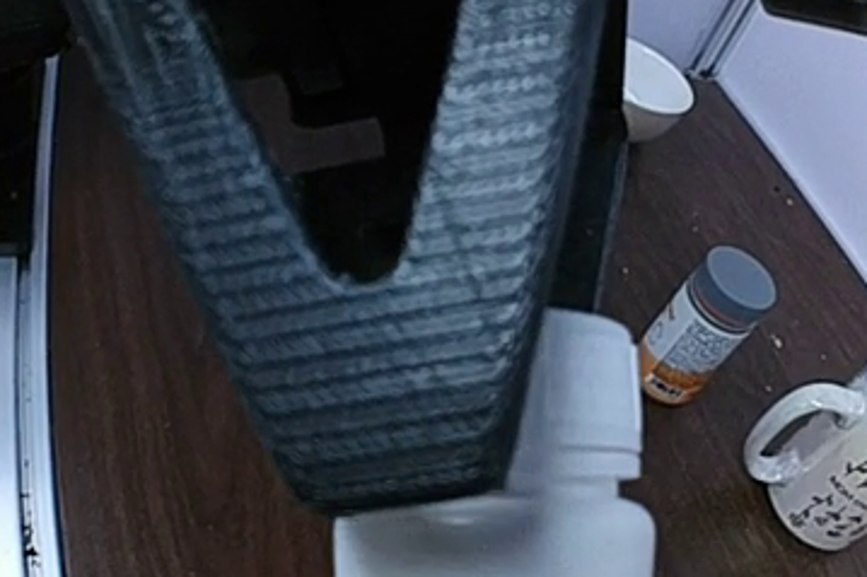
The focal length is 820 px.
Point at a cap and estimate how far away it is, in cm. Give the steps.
Location: (732, 288)
Endpoints: (705, 258), (761, 314)
Size in the image = sqrt((761 - 705)**2 + (314 - 258)**2) = 79 px
Real size ~ 4.9 cm
Depth = focal length * real size / size in the image = 820 * 4.9 / 79 = 50.9 cm
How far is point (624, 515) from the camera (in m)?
0.07
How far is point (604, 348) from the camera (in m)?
0.07
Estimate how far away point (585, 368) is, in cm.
7.3
